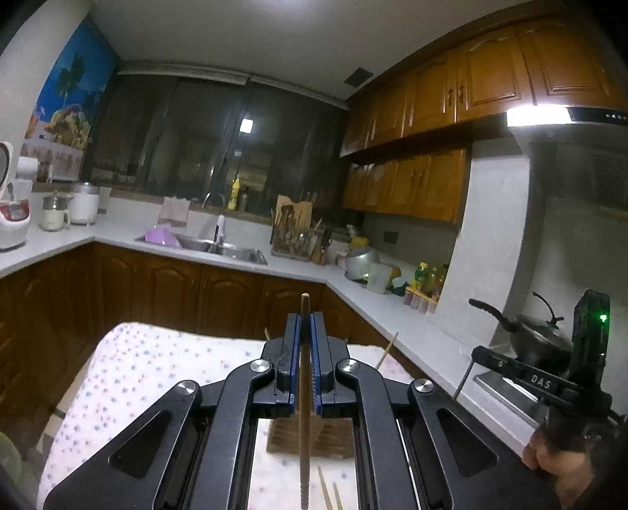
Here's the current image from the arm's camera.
(1) Estimate the true distance between the point at (154,331) and the sink at (220,247).
Solution: 111.5 cm
(2) What's the camera's distance to the dotted tablecloth at (157,369)?
Solution: 40.8 cm
(3) What distance is the sink at (220,247) from the camera at?
Solution: 159.2 cm
(4) Need depth of the utensil rack at (293,232) from the camera.
Solution: 171.3 cm
